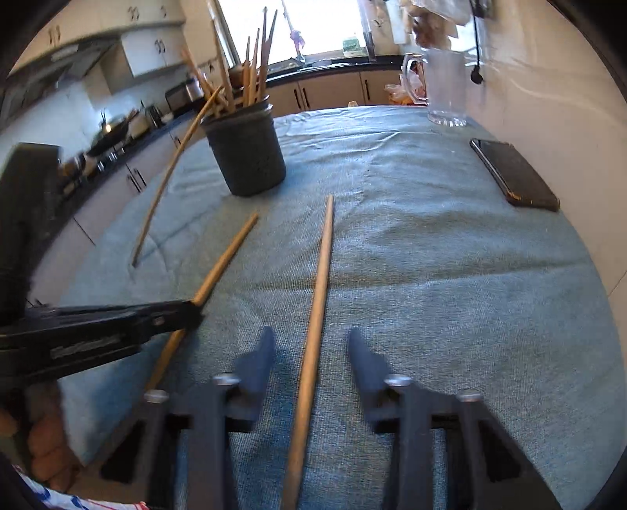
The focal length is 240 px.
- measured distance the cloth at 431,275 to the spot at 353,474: 13 centimeters.
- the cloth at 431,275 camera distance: 14 centimeters.
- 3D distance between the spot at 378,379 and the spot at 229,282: 13 centimeters.
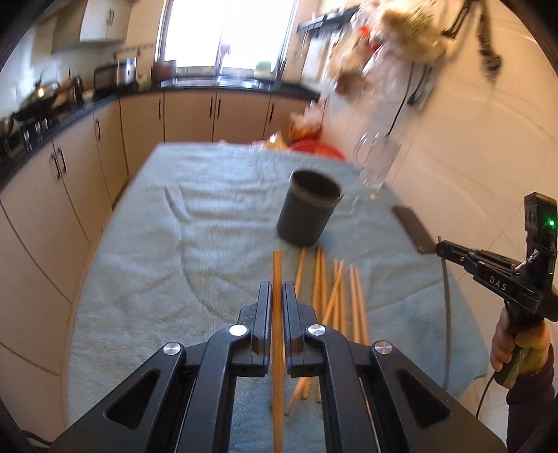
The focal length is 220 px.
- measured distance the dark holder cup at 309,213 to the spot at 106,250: 31 centimeters.
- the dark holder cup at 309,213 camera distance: 29 centimeters.
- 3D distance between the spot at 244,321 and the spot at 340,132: 121 centimeters.
